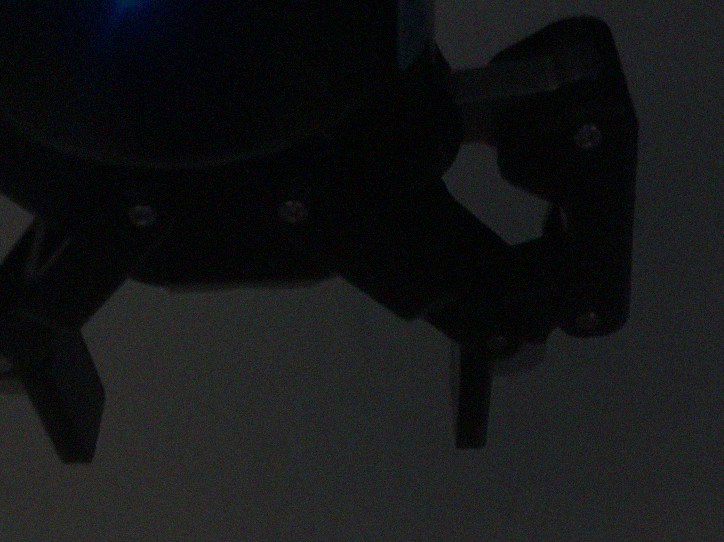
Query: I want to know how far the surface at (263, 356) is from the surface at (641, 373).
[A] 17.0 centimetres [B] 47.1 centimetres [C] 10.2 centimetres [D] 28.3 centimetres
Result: [A]
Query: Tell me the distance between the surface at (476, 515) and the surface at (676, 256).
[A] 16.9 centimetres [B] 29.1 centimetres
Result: [A]
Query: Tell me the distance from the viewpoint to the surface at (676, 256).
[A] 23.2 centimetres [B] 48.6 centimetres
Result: [B]
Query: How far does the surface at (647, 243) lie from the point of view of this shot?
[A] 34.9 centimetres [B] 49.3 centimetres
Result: [B]
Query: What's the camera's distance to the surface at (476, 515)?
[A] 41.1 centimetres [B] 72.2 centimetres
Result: [A]
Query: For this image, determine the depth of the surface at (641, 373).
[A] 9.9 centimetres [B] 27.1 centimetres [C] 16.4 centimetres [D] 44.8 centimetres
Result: [D]
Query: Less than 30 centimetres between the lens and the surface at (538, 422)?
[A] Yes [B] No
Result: [B]
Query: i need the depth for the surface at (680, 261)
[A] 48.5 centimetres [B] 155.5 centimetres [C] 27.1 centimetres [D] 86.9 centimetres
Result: [A]
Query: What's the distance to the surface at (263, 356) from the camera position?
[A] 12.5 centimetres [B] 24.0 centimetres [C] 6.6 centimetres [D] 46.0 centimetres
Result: [D]
